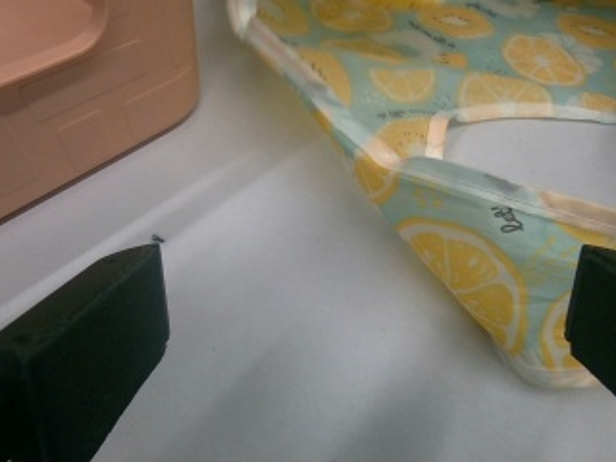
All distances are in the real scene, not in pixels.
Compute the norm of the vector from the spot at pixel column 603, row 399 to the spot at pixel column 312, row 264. approx 0.098 m
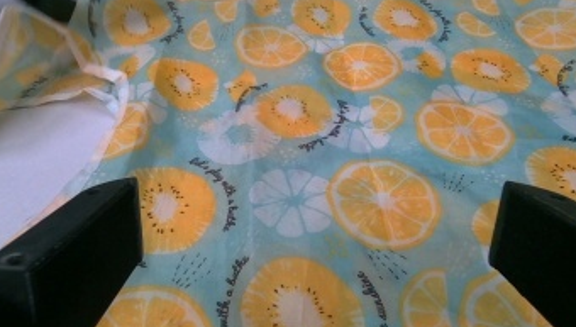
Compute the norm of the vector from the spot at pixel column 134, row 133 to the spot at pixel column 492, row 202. approx 0.183 m
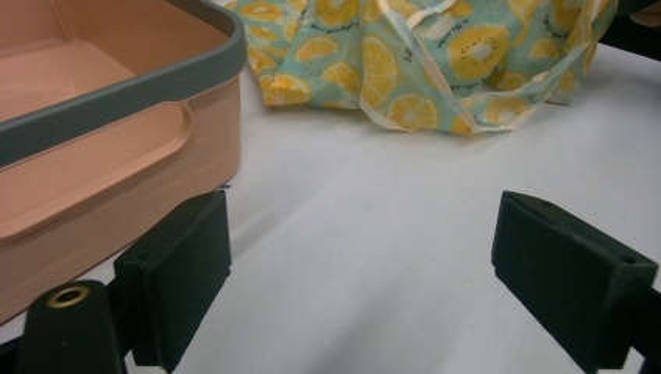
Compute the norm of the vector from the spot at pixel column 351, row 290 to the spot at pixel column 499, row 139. approx 0.188 m
